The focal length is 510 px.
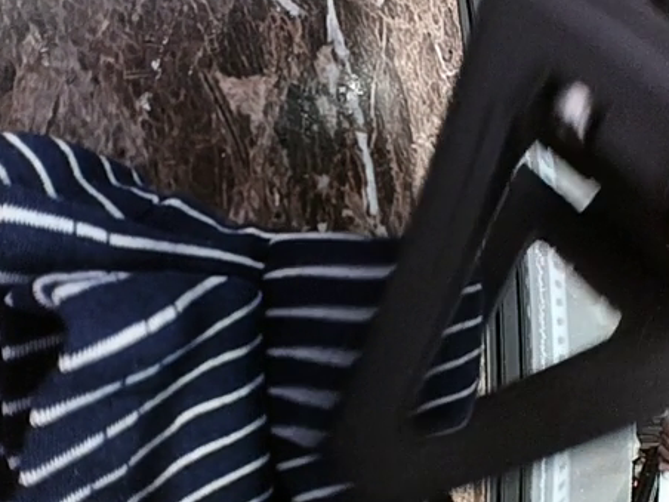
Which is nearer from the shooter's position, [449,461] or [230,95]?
[449,461]

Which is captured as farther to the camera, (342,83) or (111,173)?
(342,83)

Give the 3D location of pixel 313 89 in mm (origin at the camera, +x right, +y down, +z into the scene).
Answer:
(-6, -42, 127)

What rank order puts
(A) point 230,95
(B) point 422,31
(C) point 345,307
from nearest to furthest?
(C) point 345,307 < (A) point 230,95 < (B) point 422,31

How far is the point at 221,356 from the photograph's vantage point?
0.270 ft

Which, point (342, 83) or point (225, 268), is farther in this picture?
point (342, 83)

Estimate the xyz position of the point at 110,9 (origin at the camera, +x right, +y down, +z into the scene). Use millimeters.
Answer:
(-43, -45, 82)

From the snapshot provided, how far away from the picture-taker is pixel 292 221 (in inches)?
4.54

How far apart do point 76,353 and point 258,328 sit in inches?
1.51

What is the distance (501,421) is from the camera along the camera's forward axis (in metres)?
0.067

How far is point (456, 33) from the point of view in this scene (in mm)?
216

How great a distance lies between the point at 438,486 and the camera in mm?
70

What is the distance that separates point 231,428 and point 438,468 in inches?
1.37

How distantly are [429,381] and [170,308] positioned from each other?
0.040 meters

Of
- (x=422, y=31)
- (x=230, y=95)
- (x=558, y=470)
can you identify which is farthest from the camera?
(x=558, y=470)

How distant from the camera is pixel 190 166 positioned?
0.094m

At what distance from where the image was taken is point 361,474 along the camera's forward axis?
0.077 metres

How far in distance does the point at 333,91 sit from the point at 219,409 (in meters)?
0.090

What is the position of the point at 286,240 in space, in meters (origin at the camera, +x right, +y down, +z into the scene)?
(-0.009, -0.002, 0.091)

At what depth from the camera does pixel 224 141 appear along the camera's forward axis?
0.102m

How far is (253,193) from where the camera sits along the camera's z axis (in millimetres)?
107

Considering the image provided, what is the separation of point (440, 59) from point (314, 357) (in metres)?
0.155
